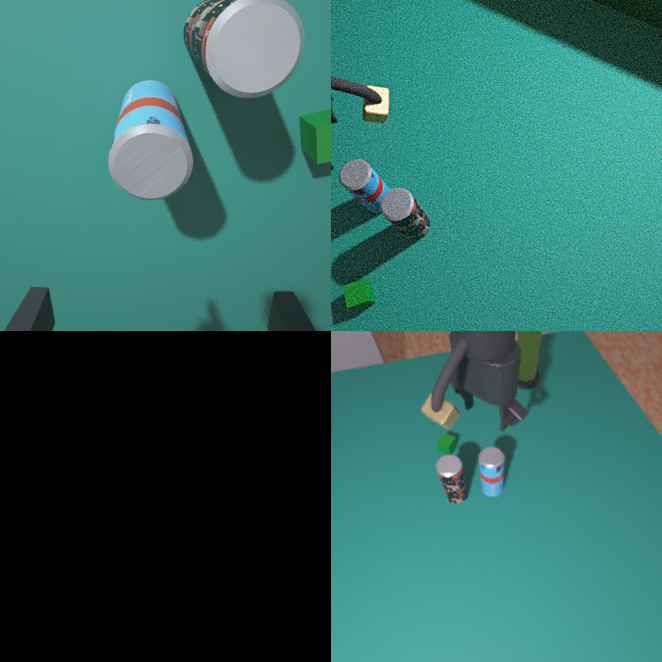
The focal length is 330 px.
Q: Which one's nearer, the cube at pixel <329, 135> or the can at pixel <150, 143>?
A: can
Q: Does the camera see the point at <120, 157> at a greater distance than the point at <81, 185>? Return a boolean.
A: false
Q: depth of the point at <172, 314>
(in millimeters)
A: 452
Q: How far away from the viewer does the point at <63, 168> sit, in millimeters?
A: 348
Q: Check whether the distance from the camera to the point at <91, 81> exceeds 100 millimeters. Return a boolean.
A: true
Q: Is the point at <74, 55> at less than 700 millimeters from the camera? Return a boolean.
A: true
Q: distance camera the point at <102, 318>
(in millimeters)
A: 450
